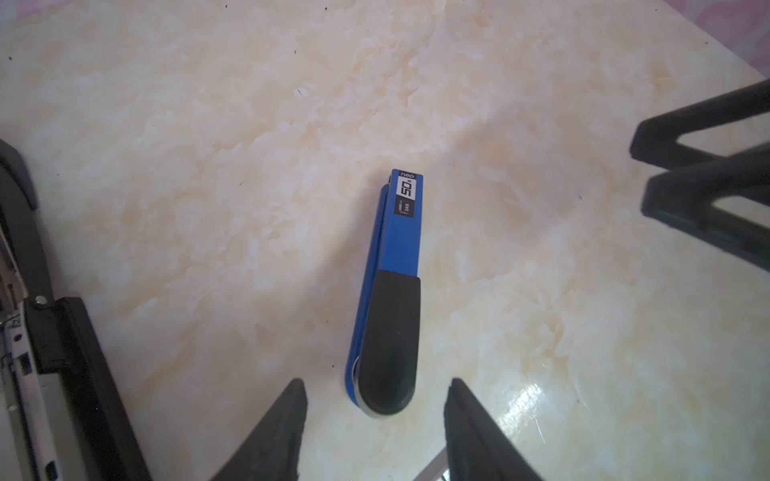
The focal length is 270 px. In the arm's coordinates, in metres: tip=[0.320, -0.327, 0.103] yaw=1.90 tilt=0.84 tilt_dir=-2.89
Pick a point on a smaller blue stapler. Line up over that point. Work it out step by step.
Smaller blue stapler: pixel (381, 369)
Going straight down, the gripper lands at: (367, 385)
Error right in the image ≈ 0.005 m
Error up in the image ≈ 0.007 m
Image right, in the arm's axes = (cos(yaw), sin(yaw)) = (cos(1.90), sin(1.90)) = (-0.323, 0.946)
Image up, in the arm's axes = (-sin(yaw), cos(yaw)) = (-0.946, -0.323)
Move = error right * image right + error up * image up = 0.005 * (-0.323, 0.946) + 0.007 * (-0.946, -0.323) = (-0.008, 0.002) m
Target = tip + move = (0.320, -0.327) + (-0.008, 0.002) = (0.312, -0.325) m
Length of the move = sqrt((-0.008)^2 + 0.002^2) = 0.008 m
Lined up before moving (within 0.02 m)? 0.008 < 0.02, so yes
